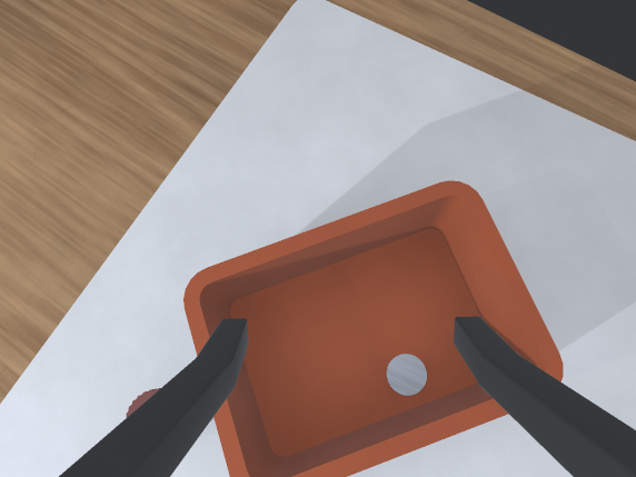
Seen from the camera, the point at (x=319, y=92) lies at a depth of 29.5 cm.
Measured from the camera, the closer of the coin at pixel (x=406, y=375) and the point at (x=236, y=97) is the coin at pixel (x=406, y=375).
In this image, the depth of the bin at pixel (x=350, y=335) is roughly 25.2 cm.
